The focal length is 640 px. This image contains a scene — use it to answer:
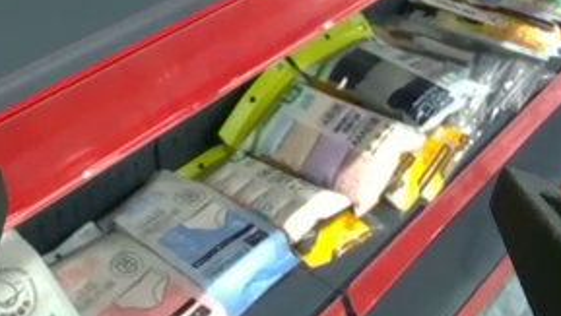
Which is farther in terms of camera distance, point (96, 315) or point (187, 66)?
point (96, 315)

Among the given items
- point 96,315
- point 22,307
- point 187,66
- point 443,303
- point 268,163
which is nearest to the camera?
point 187,66

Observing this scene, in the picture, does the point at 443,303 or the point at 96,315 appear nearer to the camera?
the point at 96,315

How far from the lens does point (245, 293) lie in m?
0.66

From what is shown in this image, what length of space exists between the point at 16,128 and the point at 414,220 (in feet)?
2.08

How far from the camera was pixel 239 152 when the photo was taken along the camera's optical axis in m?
0.86

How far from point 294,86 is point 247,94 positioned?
0.06 metres

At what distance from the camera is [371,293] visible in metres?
0.74

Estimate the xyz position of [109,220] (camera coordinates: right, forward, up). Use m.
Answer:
(-0.204, 0.728, -0.074)

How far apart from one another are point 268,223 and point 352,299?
0.416ft

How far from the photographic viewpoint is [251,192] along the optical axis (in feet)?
2.52

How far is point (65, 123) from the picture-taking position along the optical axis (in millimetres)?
250

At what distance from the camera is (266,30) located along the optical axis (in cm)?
33.4

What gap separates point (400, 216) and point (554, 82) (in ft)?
1.34

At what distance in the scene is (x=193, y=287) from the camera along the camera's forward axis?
63.7cm

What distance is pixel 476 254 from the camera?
4.120 ft

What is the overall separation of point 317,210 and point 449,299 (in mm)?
535

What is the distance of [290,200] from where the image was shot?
2.460 feet

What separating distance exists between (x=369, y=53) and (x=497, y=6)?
0.40 m

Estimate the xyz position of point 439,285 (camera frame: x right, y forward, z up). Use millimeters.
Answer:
(289, 1193, -240)

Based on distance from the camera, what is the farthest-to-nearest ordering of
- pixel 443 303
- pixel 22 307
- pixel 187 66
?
pixel 443 303
pixel 22 307
pixel 187 66

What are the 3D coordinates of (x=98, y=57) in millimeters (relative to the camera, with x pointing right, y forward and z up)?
(-77, 261, 42)
